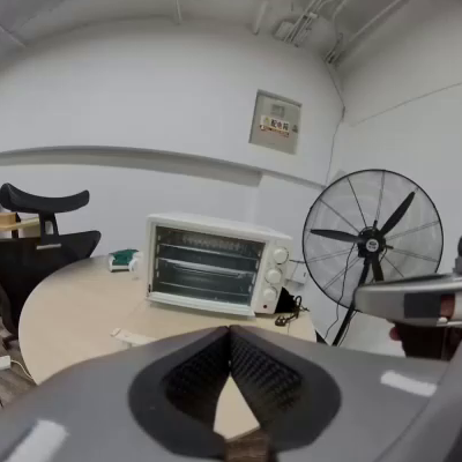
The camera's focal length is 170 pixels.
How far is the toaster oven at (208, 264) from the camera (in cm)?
48.8
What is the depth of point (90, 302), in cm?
42.6
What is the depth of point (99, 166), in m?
1.359
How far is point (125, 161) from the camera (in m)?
1.378
